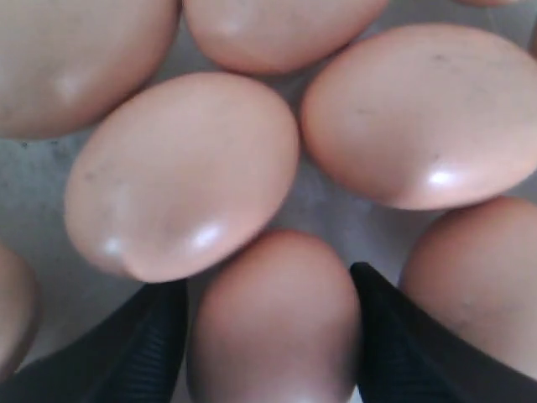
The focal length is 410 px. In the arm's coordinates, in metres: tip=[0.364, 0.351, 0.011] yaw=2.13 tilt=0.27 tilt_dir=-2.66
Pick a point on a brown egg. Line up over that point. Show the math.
Brown egg: at (420, 117)
Spot straight below the gripper: (265, 293)
Gap right in the image ≈ 0.027 m
Gap up in the image ≈ 0.049 m
Image right, in the arm's axes = (cos(yaw), sin(yaw)) = (cos(2.13), sin(2.13)) = (-0.531, 0.848)
Image up, in the arm's axes = (-sin(yaw), cos(yaw)) = (-0.848, -0.531)
Move = gap right × image right + gap up × image up = 0.027 × (-0.531, 0.848) + 0.049 × (-0.848, -0.531) = (-0.056, -0.003) m
Goal = tip + move = (0.364, 0.351) + (-0.056, -0.003) = (0.308, 0.348) m
Distance to move = √((-0.056)² + (-0.003)²) = 0.056 m
Lined up already (within 0.02 m)? 0.056 ≥ 0.02, so no
